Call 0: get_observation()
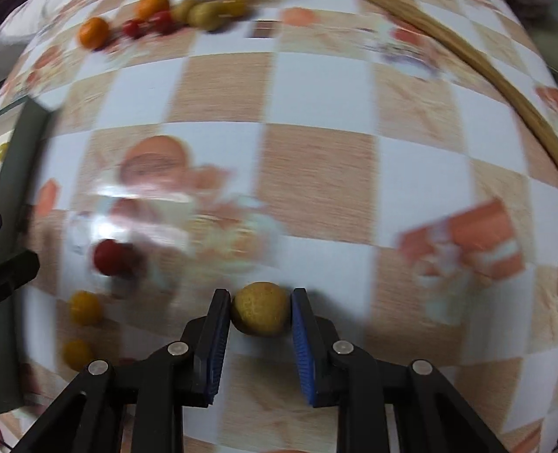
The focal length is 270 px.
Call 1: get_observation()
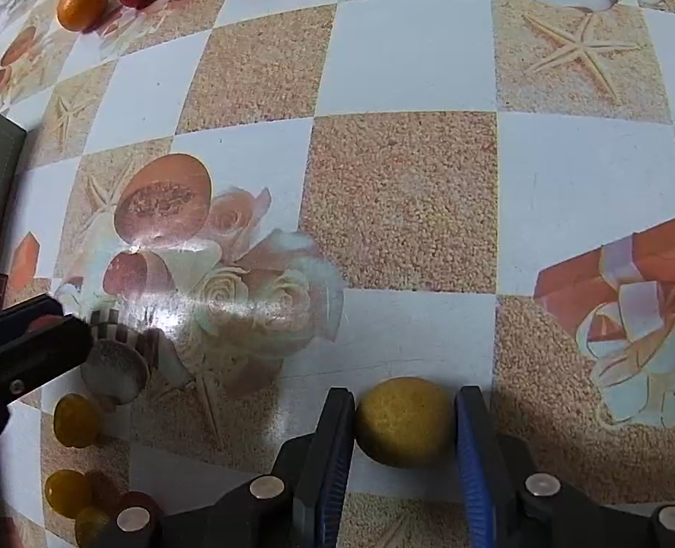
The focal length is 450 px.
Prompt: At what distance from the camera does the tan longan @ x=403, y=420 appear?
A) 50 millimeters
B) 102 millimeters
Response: B) 102 millimeters

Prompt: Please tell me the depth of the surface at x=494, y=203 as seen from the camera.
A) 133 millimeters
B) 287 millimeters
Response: A) 133 millimeters

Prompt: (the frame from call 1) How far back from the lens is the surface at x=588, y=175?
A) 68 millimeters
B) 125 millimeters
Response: B) 125 millimeters

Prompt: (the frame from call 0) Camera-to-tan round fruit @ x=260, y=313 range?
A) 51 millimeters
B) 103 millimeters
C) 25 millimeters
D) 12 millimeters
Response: B) 103 millimeters

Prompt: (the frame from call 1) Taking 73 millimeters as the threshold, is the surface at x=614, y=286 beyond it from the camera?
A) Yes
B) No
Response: A) Yes

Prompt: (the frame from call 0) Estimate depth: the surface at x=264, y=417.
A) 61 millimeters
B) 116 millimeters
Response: B) 116 millimeters

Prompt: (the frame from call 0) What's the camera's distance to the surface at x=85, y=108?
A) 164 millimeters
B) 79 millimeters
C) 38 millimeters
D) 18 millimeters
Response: A) 164 millimeters

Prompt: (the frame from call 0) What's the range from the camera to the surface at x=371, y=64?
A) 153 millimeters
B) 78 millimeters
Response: A) 153 millimeters

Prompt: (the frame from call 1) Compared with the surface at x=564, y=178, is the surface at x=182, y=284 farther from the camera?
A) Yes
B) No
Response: A) Yes

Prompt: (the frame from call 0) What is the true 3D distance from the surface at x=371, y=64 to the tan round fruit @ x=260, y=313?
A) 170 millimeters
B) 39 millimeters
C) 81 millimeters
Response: A) 170 millimeters

